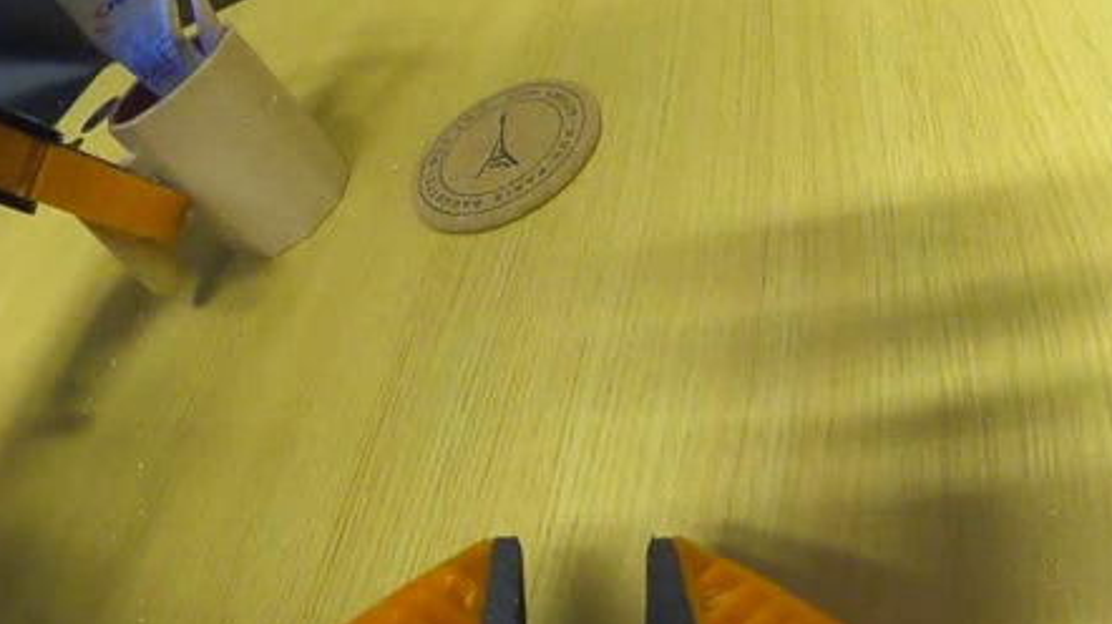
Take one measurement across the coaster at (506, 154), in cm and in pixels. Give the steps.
Actual size ≈ 9.5 cm
Edge pixels: (418, 214), (592, 98)
Size in the image = √((592 − 418)² + (214 − 98)²) = 209 px
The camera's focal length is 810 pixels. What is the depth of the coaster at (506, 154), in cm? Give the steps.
Depth = focal length × actual size / size in the image = 810 × 9.5 / 209 = 36.8 cm
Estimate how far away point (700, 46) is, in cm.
34.5
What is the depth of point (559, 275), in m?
0.283
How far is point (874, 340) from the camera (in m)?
0.208
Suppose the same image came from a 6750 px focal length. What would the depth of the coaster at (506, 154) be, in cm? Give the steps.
Depth = focal length × actual size / size in the image = 6750 × 9.5 / 209 = 306.8 cm
